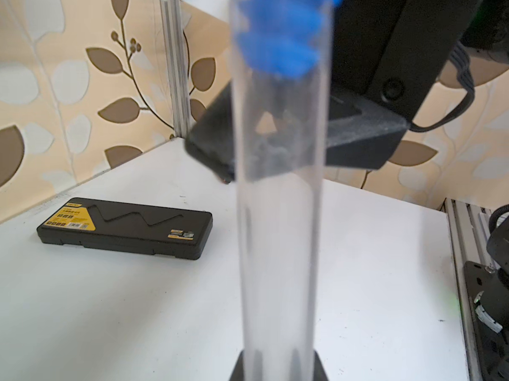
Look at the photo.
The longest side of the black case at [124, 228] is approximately 9.9 inches.
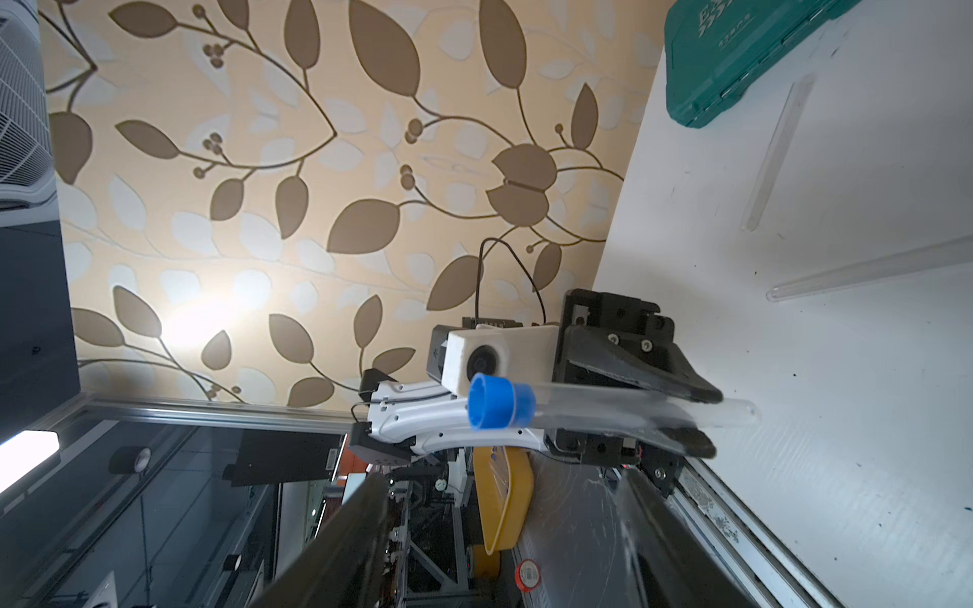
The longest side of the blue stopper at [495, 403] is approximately 0.9 inches.
